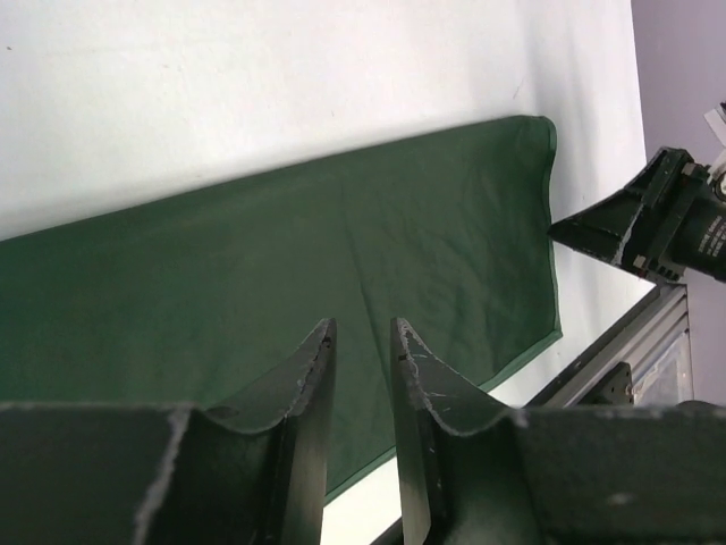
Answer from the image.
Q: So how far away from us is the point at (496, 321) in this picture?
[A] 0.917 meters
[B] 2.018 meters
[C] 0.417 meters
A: C
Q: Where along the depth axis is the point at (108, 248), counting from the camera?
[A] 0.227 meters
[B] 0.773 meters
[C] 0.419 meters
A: A
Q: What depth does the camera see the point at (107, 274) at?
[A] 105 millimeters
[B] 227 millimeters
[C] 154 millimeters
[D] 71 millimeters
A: B
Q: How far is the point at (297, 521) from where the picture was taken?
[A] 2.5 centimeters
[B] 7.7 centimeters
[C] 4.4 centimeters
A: B
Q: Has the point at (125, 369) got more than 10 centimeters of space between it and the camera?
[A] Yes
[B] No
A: A
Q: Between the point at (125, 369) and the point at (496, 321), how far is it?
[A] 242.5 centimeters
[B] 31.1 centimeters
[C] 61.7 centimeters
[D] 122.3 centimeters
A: B
